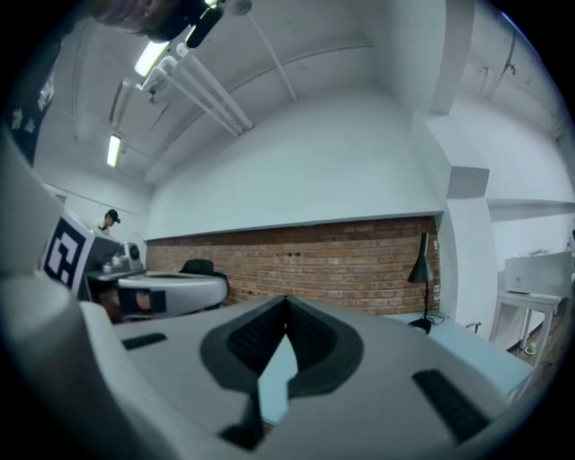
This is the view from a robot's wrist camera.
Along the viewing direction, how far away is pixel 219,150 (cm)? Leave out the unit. 162.2
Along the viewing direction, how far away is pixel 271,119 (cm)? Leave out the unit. 133.9
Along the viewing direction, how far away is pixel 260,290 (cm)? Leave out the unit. 106.5
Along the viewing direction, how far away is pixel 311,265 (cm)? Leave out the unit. 95.6
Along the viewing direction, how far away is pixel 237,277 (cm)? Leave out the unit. 118.7
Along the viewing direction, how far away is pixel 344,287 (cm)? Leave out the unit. 83.3
